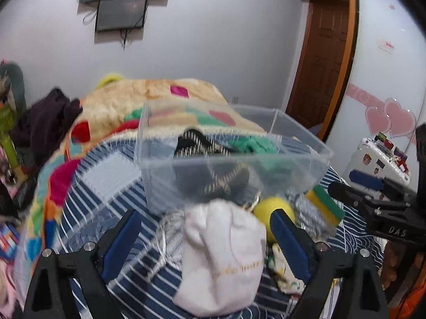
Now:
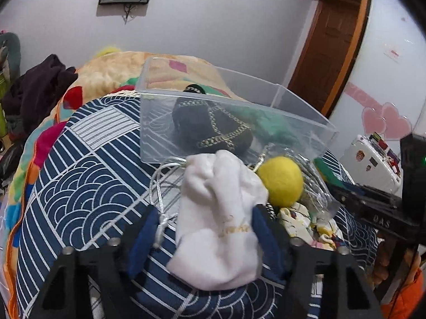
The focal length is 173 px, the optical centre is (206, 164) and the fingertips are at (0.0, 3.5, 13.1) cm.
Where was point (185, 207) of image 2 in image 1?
[186, 251]
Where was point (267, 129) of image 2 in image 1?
[265, 164]
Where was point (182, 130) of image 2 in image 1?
[182, 180]
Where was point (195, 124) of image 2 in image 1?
[193, 173]
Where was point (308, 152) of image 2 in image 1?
[307, 177]
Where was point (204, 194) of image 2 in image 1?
[199, 242]
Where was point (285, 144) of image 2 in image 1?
[284, 175]
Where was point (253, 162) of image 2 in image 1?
[250, 199]
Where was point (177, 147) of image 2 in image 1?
[179, 194]
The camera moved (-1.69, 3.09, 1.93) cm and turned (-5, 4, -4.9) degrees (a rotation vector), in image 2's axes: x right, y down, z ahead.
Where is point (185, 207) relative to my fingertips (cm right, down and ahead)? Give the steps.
In image 1: (186, 251)
Lens distortion: too large to triangulate
Estimated depth ≈ 11.7 cm
Right of the camera = (x - centre x) · depth / focal length = (185 - 206) · 11.7 / 173 = -1.4 cm
Down from the camera = (y - centre y) · depth / focal length = (207 - 164) · 11.7 / 173 = 2.9 cm
Offset = (right, down, depth) - fingertips = (-1.4, 2.9, 11.7) - (0.0, 3.5, 13.1) = (-1.4, -0.6, -1.4) cm
Would closing now pinch that exact spot? yes
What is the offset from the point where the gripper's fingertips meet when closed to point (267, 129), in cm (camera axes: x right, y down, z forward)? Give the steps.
In image 1: (265, 164)
Lens distortion: too large to triangulate
Estimated depth ≈ 16.0 cm
Right of the camera ≈ 6.1 cm
Down from the camera ≈ -3.4 cm
Offset = (right, down, depth) - fingertips = (6.1, -3.4, 16.0) - (0.0, 3.5, 13.1) = (6.1, -6.9, 2.9) cm
Would closing now pinch that exact spot? no
